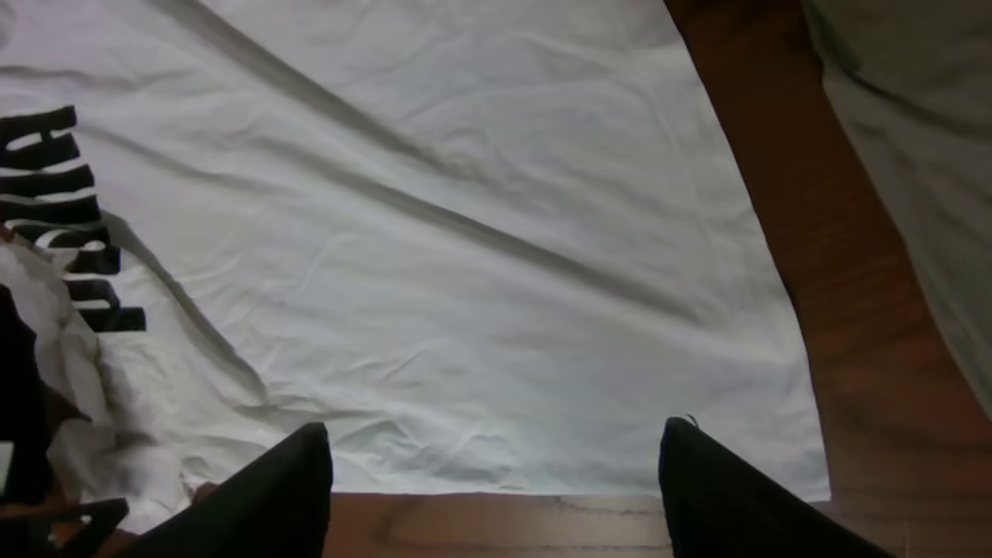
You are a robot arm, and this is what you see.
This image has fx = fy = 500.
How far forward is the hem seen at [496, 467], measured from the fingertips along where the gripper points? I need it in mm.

171 mm ahead.

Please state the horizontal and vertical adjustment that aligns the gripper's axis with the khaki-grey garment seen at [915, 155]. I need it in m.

The gripper should go 0.186 m to the right and 0.029 m up.

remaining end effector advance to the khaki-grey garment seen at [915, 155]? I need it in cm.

It's 15.2 cm.

